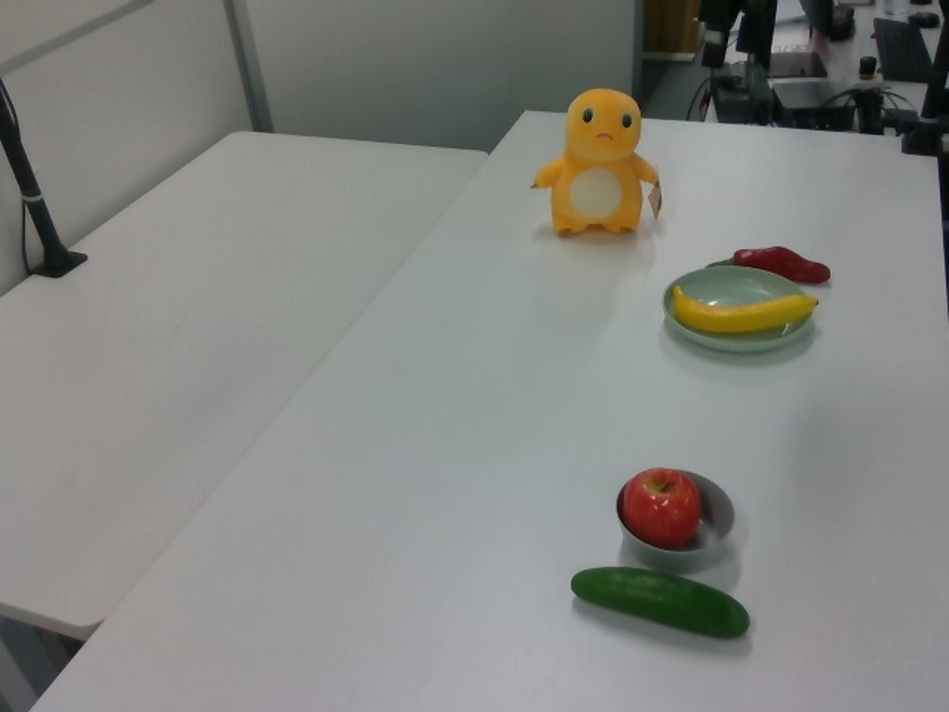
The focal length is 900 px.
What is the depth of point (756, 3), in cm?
97.2
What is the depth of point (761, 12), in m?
0.966
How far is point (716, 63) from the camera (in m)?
0.922
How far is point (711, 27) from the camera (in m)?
0.901
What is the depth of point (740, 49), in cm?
99.5
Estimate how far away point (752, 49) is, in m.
0.988
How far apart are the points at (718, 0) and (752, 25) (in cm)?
9.3
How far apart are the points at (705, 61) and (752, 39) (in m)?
0.099
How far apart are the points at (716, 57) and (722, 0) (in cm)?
6.0
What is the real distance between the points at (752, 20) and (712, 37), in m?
0.096
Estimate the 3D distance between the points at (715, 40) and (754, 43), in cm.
10.1
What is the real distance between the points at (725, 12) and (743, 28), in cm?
11.7
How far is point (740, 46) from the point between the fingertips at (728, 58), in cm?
4.4
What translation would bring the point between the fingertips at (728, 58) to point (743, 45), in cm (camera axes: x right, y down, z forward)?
2.4, -2.4, 2.8
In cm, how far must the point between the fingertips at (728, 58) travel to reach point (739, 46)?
4.4
